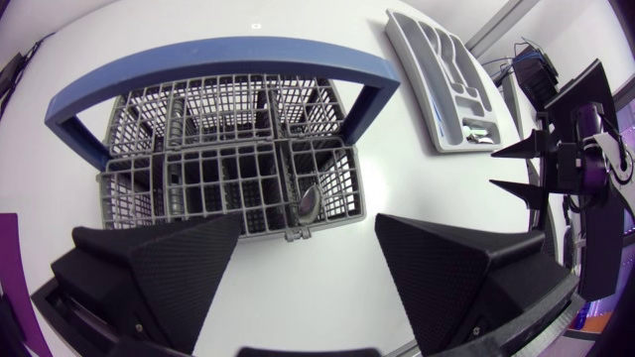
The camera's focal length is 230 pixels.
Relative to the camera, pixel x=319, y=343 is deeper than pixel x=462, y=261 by 18.3 centimeters.
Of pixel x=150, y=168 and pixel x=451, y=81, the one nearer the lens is pixel x=150, y=168.
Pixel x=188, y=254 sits 6.3 centimeters from the camera.
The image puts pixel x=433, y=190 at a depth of 34.5 centimeters.
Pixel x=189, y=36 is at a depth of 33.5 centimeters.
